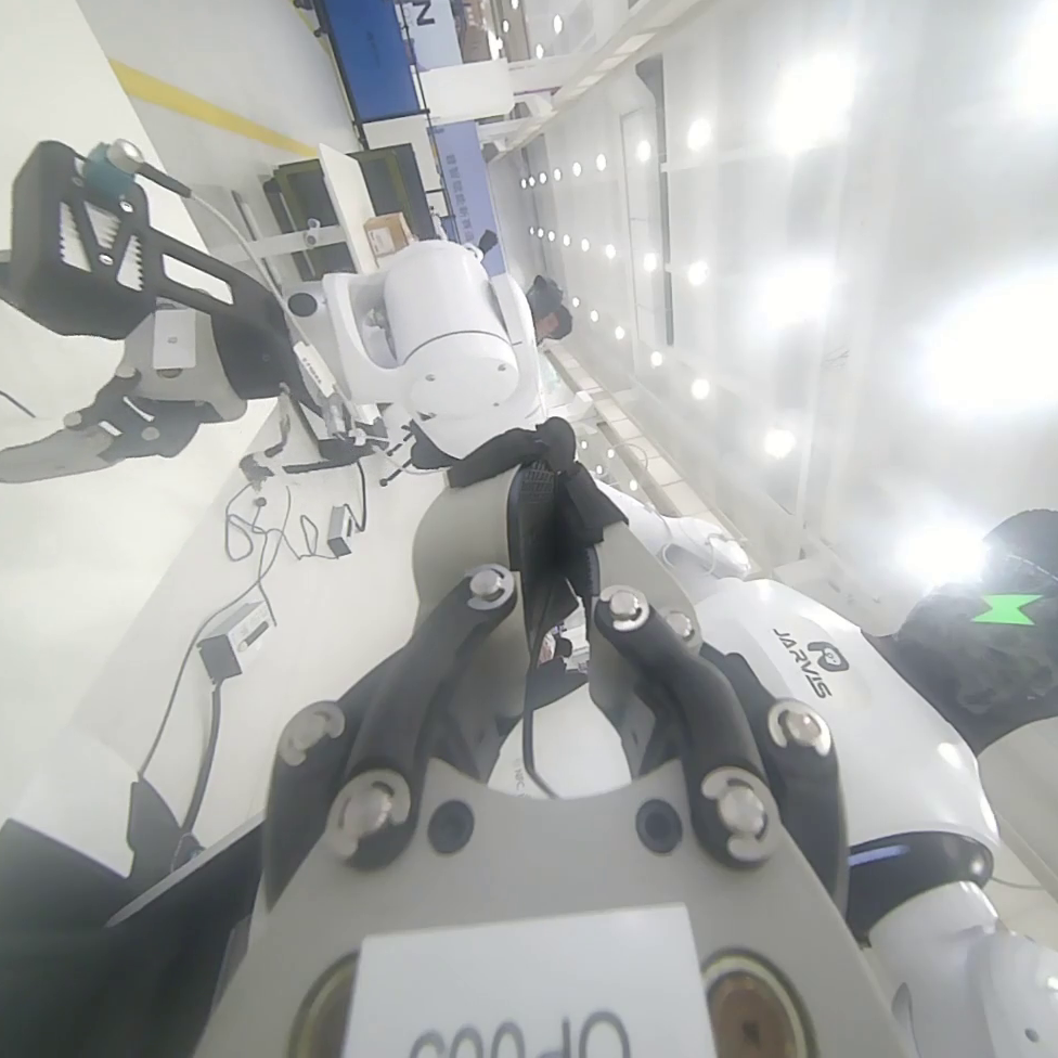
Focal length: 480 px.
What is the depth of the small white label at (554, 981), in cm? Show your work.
Actual size ≈ 3.4 cm
Edges: (357, 981), (700, 981)
Size in pixels = 700 − 357 = 343 px
Distance from the camera = focal length × actual size ÷ size in pixels = 480 × 3.4 ÷ 343 = 4.8 cm
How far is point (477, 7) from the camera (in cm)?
551.1
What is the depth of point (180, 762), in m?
1.23
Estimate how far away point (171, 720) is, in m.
1.24
